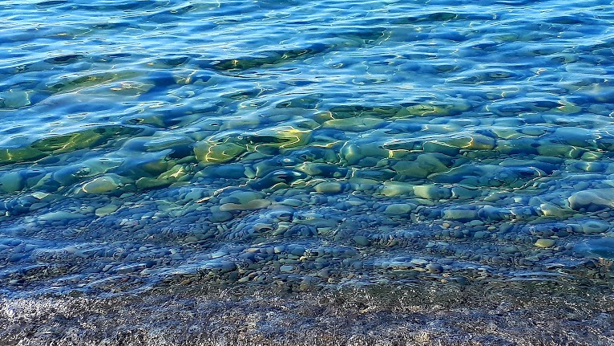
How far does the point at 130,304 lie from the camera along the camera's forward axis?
25.5 feet

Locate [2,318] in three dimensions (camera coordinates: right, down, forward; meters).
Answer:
(-2.37, 1.13, 7.57)

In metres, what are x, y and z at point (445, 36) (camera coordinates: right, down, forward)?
(2.26, -2.23, 15.54)

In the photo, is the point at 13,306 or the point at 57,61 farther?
the point at 57,61

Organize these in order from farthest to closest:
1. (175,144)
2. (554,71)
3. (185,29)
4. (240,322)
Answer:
(185,29), (554,71), (175,144), (240,322)

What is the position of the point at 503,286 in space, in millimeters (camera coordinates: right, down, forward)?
(1640, 938, 8021)

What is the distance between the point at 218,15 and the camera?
17.1m

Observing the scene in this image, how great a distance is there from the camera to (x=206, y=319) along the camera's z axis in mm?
7579

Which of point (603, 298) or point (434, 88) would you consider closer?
point (603, 298)

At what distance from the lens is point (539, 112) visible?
39.0ft

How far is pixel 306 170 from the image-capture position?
34.0 ft

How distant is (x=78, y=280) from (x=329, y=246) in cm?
223

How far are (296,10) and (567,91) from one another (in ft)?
20.4

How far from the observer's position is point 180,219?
9294mm

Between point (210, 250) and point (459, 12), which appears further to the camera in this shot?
point (459, 12)

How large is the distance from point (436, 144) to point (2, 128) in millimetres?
5176

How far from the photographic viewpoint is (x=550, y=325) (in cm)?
742

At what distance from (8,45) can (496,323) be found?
10.2 meters

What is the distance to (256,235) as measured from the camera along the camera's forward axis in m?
8.98

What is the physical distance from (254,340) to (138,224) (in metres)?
2.41

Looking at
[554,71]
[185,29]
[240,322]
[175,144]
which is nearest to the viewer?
[240,322]

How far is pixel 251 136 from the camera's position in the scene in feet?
36.8

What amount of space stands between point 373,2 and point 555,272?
1054cm
